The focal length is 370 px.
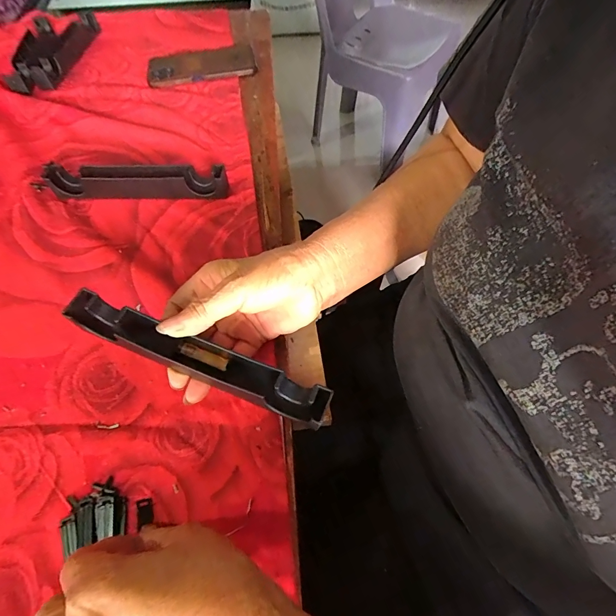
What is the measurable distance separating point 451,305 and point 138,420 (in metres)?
0.25

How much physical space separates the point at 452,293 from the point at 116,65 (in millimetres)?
651

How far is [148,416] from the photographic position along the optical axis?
0.974ft

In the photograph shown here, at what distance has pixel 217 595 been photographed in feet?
0.55

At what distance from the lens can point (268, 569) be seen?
0.24 meters

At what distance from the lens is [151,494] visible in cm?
26.6

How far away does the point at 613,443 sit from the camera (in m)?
0.16

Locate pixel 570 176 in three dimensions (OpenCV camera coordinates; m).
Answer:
(0.119, -0.059, 0.166)

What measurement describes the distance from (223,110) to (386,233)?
33.3 cm

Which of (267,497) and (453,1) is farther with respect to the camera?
(453,1)

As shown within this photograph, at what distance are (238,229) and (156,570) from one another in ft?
1.00

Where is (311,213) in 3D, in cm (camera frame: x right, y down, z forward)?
(1.2, -31.6, 122.6)

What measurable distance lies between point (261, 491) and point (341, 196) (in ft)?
3.76

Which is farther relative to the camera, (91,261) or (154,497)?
(91,261)

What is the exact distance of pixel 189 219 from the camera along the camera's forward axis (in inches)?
15.88

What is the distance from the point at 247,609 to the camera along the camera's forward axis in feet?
0.54

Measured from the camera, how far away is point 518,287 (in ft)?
0.66

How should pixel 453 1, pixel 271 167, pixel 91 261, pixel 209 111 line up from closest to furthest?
pixel 91 261 → pixel 271 167 → pixel 209 111 → pixel 453 1

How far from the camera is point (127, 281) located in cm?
36.2

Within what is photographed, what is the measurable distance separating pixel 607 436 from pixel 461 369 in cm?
8.3

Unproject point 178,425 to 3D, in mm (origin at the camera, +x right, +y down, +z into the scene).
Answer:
(-103, 94, 292)

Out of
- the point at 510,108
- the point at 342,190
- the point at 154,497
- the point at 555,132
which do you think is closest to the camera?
the point at 555,132
